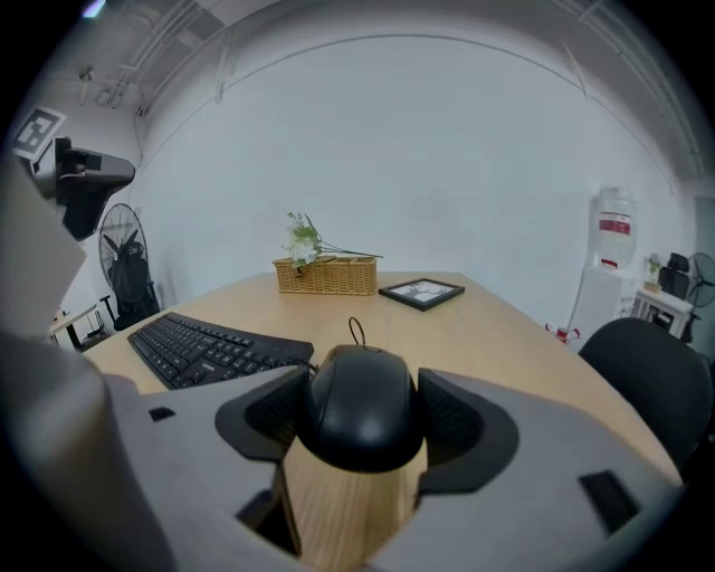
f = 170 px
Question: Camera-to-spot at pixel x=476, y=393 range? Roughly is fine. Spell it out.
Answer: Six centimetres

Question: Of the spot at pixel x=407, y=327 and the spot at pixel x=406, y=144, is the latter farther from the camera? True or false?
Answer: True

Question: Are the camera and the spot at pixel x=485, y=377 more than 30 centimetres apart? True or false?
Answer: False

